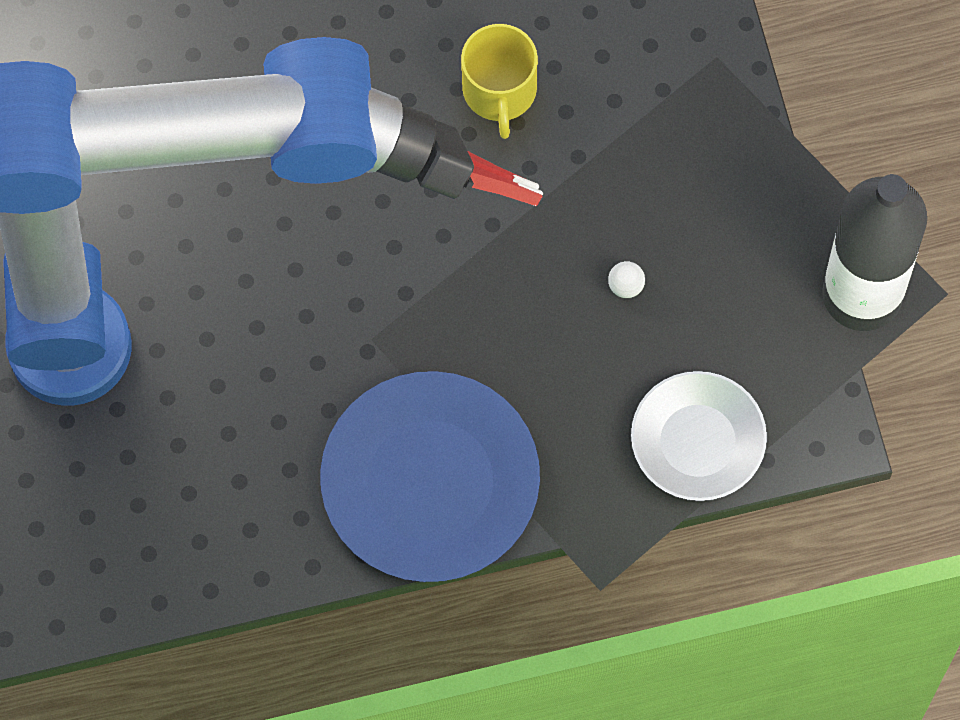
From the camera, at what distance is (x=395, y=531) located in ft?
12.02

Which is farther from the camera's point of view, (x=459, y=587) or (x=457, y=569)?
(x=459, y=587)

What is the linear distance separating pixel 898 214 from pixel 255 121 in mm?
680

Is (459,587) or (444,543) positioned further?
(459,587)

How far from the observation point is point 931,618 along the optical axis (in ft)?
11.27

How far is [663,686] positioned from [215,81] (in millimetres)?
753

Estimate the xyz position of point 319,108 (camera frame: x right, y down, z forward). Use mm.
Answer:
(-153, -240, 3274)

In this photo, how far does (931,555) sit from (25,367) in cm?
147.6

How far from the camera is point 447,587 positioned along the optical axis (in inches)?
180.31

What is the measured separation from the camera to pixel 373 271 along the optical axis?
3.76 m

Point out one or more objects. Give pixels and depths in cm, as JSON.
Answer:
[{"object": "bottle", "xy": [874, 252], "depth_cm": 351.3}]

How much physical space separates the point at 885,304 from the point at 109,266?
2.776ft

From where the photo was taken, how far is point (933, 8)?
4.84 m

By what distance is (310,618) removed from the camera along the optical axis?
456.8 centimetres

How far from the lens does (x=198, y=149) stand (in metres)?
3.23

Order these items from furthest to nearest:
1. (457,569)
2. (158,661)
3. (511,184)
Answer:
(158,661)
(457,569)
(511,184)

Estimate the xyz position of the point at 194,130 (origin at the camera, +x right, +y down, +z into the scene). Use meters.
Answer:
(-0.268, -0.215, 3.220)

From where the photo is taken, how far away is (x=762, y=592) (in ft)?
15.01
